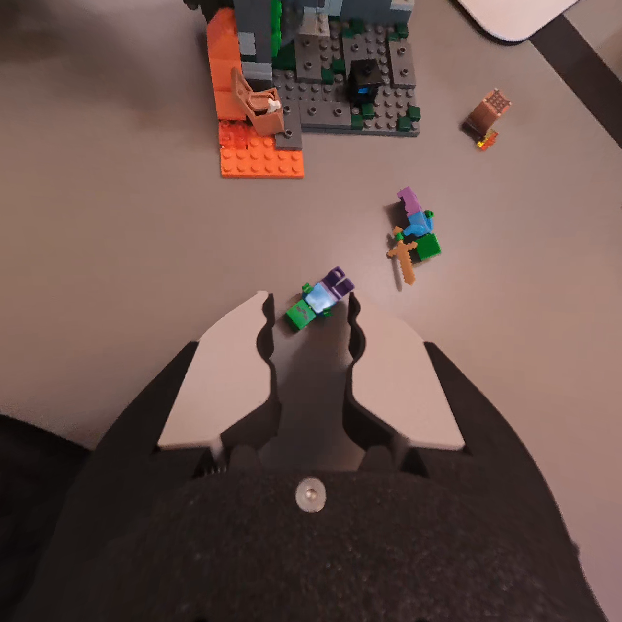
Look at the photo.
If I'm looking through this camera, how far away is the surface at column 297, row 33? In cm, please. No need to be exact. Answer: About 17 centimeters
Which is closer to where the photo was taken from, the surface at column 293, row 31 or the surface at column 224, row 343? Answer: The surface at column 224, row 343
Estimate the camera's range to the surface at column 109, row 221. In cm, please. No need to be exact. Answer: About 14 centimeters
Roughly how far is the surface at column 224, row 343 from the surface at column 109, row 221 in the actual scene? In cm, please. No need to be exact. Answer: About 11 centimeters
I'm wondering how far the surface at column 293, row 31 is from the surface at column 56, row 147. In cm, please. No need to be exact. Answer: About 16 centimeters
